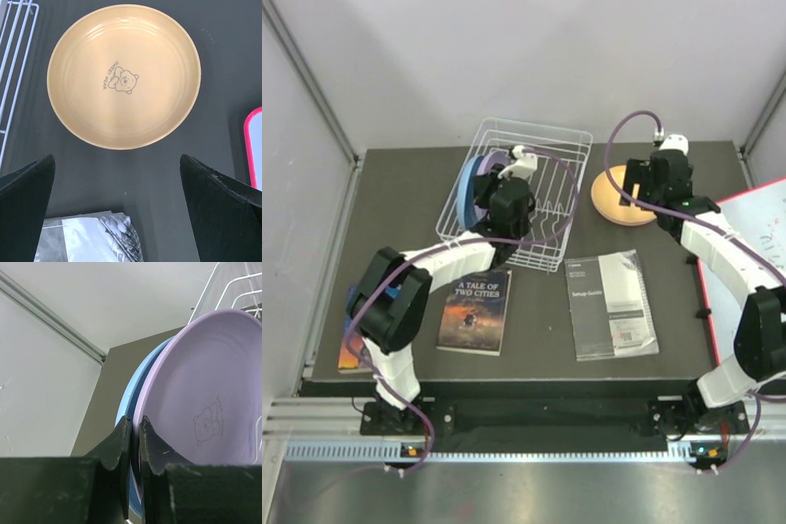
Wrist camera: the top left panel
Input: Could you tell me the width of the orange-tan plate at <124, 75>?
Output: Best guess: 19.7 cm.
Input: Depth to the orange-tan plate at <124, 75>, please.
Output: Its depth is about 32.4 cm.
